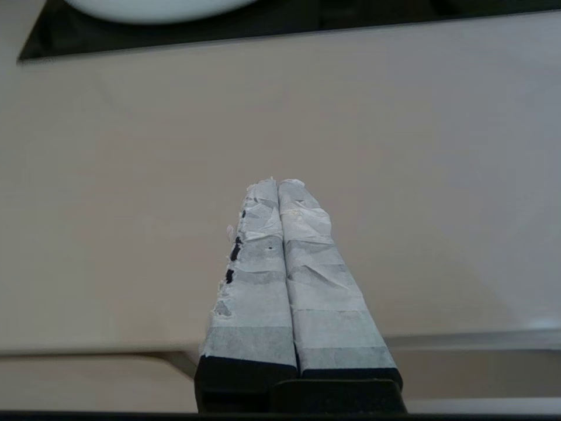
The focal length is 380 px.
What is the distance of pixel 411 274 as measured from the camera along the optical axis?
0.740 feet

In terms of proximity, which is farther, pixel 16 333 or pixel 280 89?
pixel 280 89

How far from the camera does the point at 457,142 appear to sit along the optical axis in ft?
0.925

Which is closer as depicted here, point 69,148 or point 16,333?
point 16,333

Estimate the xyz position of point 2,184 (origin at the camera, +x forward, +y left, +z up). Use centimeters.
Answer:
(27.8, 22.1, 2.1)

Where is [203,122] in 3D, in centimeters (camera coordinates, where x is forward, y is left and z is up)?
(30.4, 6.4, 7.2)

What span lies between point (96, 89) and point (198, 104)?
104mm

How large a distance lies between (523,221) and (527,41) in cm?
19.1

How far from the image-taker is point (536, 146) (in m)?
0.277

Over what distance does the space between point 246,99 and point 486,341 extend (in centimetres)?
23.8

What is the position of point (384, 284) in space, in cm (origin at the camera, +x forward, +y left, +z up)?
(22.2, -5.9, -4.3)

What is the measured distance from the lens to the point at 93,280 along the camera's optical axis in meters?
0.228

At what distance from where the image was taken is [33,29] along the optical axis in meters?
0.385

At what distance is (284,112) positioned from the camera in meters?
0.307

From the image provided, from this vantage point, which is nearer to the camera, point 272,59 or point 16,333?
point 16,333

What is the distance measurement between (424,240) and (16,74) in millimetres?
404

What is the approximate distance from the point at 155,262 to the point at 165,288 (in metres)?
0.021

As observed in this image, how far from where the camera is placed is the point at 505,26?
1.161 ft

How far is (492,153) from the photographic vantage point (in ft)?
0.905

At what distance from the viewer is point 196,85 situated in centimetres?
33.0

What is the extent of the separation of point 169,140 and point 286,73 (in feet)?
0.386
